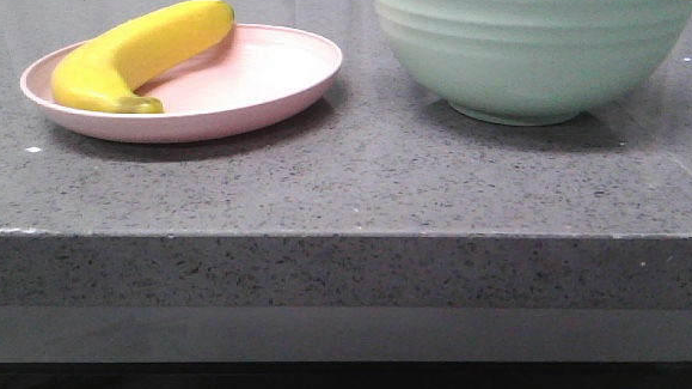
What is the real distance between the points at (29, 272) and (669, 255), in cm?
27.9
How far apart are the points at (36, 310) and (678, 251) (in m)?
0.301
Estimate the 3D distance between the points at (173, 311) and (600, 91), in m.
0.245
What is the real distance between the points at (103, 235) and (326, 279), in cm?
9.8
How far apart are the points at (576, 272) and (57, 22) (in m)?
0.847
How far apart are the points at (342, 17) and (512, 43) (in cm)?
59.5
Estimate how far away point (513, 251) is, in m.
0.252
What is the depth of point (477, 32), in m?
0.290
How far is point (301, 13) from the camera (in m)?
0.851
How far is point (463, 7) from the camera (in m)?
0.287
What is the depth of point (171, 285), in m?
0.260
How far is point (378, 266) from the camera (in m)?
0.256
